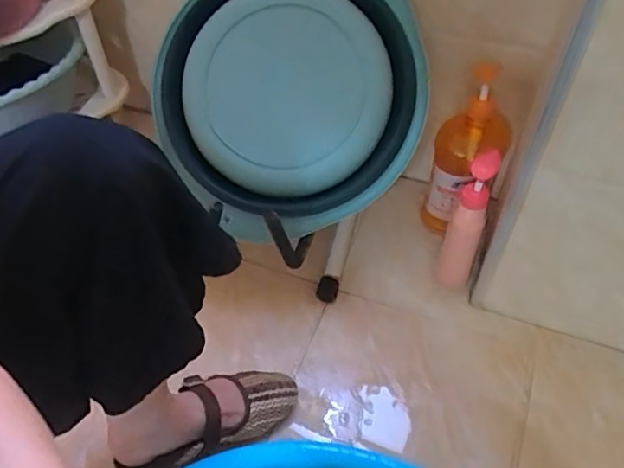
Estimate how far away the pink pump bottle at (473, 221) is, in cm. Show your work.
Edges: (487, 150), (449, 291)
Real span: about 20.9 cm
Span in the image = sqrt((487 - 449)^2 + (291 - 150)^2) = 146 px
Focal length: about 540 px
Distance = focal length * real span / span in the image = 540 * 20.9 / 146 = 77.3 cm
